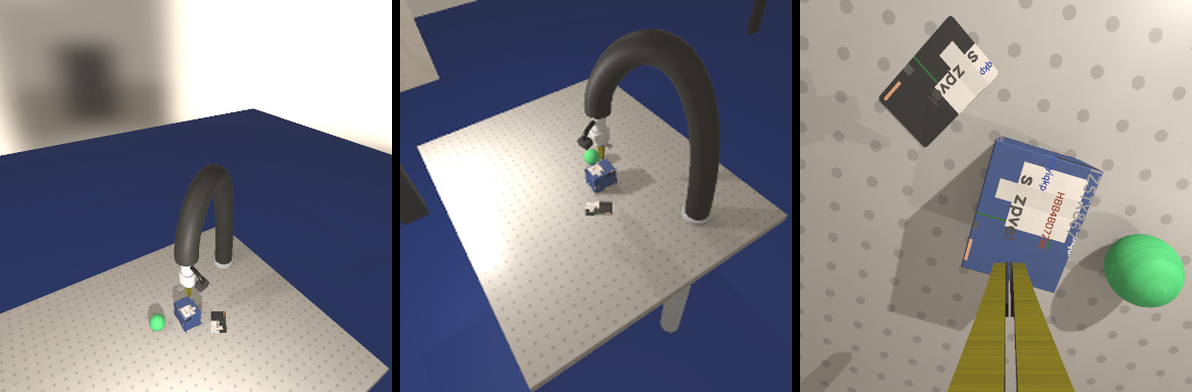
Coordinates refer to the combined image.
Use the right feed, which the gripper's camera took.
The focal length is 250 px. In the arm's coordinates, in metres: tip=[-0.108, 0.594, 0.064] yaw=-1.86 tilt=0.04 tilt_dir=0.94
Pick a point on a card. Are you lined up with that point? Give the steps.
Card: pixel (939, 82)
Going straight down, the gripper lands at: (1011, 223)
Gap right in the image ≈ -0.058 m
Gap up in the image ≈ 0.093 m
Image right, in the arm's axes = (cos(yaw), sin(yaw)) = (cos(-1.86), sin(-1.86)) = (-0.285, -0.958)
Image up, in the arm's axes = (-sin(yaw), cos(yaw)) = (0.958, -0.285)
Move = gap right × image right + gap up × image up = -0.058 × (-0.285, -0.958) + 0.093 × (0.958, -0.285) = (0.106, 0.029) m
Target = tip + move = (-0.108, 0.594) + (0.106, 0.029) = (-0.002, 0.623) m
Length of the move = √(0.106² + 0.029²) = 0.110 m
Lined up (within 0.02 m)? 0.110 ≥ 0.02, so no
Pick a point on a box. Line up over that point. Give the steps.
Box: pixel (1030, 211)
Going straight down, the gripper lands at: (1011, 223)
Gap right in the image ≈ 0.011 m
Gap up in the image ≈ 0.008 m
Image right, in the arm's axes = (cos(yaw), sin(yaw)) = (cos(-1.86), sin(-1.86)) = (-0.285, -0.958)
Image up, in the arm's axes = (-sin(yaw), cos(yaw)) = (0.958, -0.285)
Move = gap right × image right + gap up × image up = 0.011 × (-0.285, -0.958) + 0.008 × (0.958, -0.285) = (0.005, -0.013) m
Target = tip + move = (-0.108, 0.594) + (0.005, -0.013) = (-0.103, 0.581) m
Length of the move = √(0.005² + (-0.013)²) = 0.014 m
Lined up already (within 0.02 m)? 0.014 < 0.02, so yes
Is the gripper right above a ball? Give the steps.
Ball: pixel (1144, 271)
Going straight down, the gripper lands at: (1011, 223)
Gap right in the image ≈ 0.093 m
Gap up in the image ≈ -0.043 m
Image right, in the arm's axes = (cos(yaw), sin(yaw)) = (cos(-1.86), sin(-1.86)) = (-0.285, -0.958)
Image up, in the arm's axes = (-sin(yaw), cos(yaw)) = (0.958, -0.285)
Move = gap right × image right + gap up × image up = 0.093 × (-0.285, -0.958) + (-0.043) × (0.958, -0.285) = (-0.068, -0.077) m
Target = tip + move = (-0.108, 0.594) + (-0.068, -0.077) = (-0.176, 0.517) m
Length of the move = √((-0.068)² + (-0.077)²) = 0.103 m
Lined up (within 0.02 m)? 0.103 ≥ 0.02, so no
